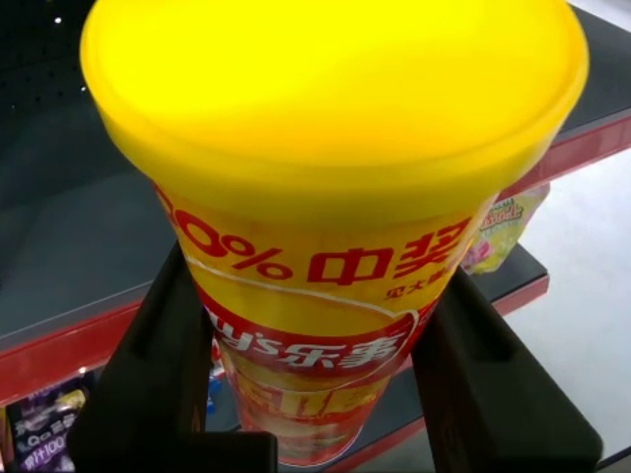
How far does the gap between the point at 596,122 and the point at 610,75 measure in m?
0.109

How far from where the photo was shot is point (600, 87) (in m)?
0.521

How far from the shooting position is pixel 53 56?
44.4cm

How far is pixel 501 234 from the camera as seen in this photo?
2.705 feet

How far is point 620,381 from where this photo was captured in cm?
129.2

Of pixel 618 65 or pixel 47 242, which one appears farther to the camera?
pixel 618 65

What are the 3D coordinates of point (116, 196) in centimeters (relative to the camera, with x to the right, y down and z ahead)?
(-18.2, -3.6, 38.7)

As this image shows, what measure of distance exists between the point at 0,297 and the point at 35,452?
0.422 m

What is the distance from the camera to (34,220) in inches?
14.24

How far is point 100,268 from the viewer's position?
0.331 m

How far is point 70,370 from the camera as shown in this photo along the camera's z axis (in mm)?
308

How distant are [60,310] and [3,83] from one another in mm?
291

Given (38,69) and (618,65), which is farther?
(618,65)

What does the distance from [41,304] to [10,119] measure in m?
0.272

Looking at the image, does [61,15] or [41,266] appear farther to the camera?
[61,15]

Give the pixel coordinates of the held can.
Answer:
(334, 115)

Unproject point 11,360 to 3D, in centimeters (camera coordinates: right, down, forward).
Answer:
(-21.2, 8.6, 28.4)

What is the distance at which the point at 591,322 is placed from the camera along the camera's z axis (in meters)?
1.384
